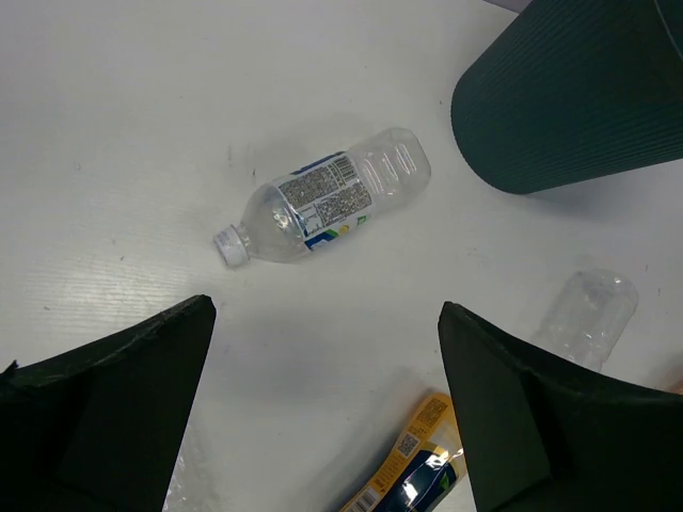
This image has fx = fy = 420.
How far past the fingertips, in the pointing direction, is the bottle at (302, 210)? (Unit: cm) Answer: It's 15.4cm.
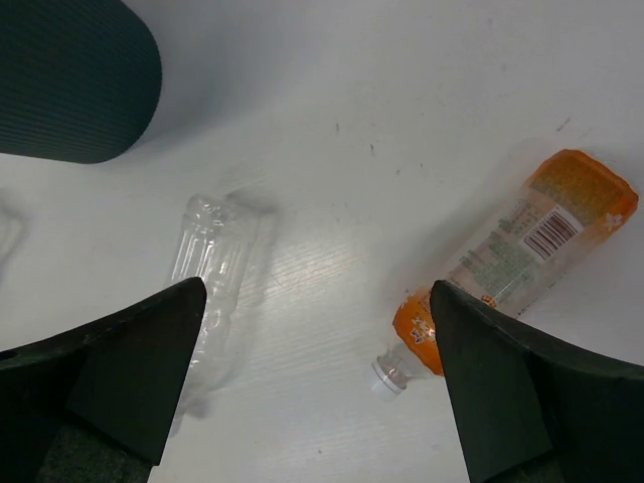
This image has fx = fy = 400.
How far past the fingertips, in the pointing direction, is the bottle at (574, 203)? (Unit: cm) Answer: It's 9.4cm.
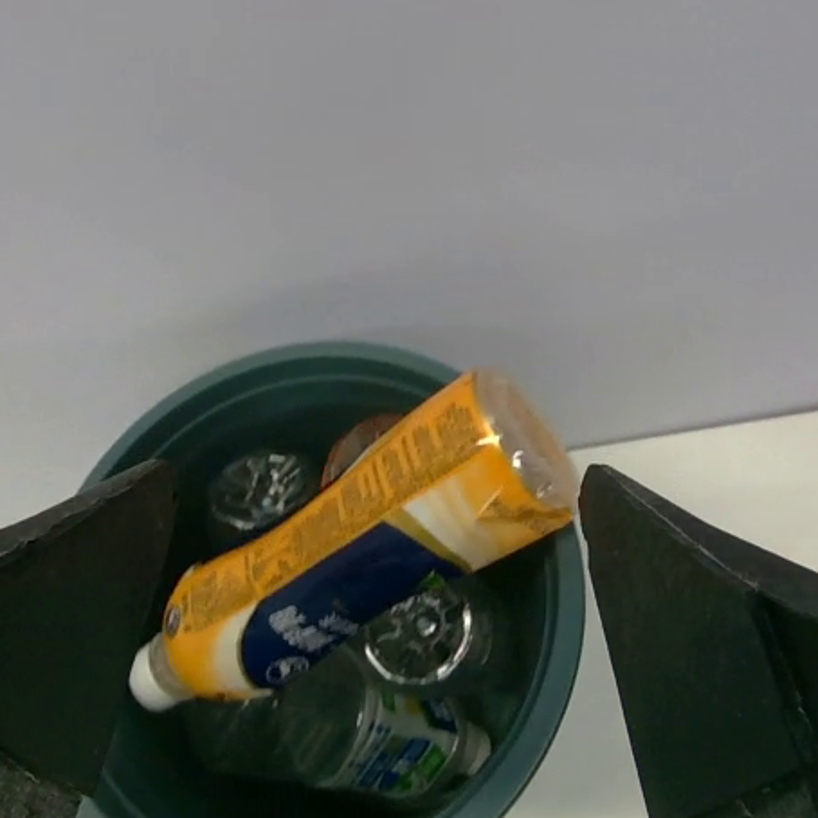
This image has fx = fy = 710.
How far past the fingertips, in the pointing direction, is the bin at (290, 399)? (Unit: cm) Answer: It's 14.3cm.
